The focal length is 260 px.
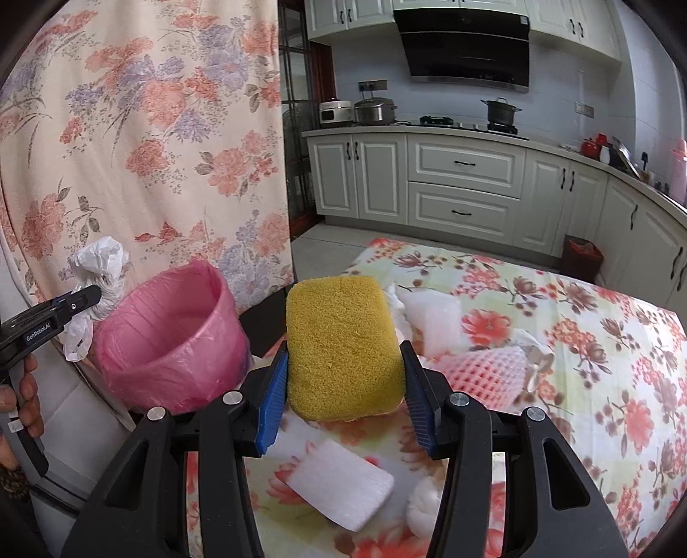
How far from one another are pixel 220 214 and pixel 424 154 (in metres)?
1.346

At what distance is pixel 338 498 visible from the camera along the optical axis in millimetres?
133

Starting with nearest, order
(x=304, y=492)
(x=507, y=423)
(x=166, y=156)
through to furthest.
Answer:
(x=507, y=423) < (x=304, y=492) < (x=166, y=156)

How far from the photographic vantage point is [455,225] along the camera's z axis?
159.3cm

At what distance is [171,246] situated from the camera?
1.436 ft

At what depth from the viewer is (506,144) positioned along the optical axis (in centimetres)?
114.2

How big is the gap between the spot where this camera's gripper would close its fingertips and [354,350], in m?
0.024

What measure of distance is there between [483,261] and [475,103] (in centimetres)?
175.3

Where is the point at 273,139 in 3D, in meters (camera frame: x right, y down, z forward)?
(-0.184, -0.370, 0.591)

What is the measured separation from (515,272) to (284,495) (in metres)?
0.483

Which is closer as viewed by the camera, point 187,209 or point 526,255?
point 187,209

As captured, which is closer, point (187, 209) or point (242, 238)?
point (187, 209)

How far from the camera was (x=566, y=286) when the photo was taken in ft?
1.190

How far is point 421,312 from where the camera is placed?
0.966ft

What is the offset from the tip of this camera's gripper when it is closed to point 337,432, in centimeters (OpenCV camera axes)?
(-0.9, 11.3, 10.7)

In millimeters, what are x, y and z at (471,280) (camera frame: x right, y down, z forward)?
(212, -6, 410)

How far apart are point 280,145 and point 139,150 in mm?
376

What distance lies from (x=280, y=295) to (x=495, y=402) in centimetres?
70.0

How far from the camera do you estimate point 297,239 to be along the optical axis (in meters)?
2.020

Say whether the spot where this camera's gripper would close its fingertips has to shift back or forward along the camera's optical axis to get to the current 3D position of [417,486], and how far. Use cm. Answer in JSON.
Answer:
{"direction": "forward", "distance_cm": 3.3}

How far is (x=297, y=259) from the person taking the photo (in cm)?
175.6

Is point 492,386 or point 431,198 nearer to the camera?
point 492,386

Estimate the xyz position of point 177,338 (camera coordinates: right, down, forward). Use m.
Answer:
(-0.329, 0.106, 0.437)

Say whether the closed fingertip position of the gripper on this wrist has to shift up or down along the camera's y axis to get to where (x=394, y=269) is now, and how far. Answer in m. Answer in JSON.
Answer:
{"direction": "up", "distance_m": 0.062}

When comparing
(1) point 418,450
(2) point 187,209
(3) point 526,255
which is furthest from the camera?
(3) point 526,255

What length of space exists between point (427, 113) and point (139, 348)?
2182 mm

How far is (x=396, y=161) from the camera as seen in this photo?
155.3 cm
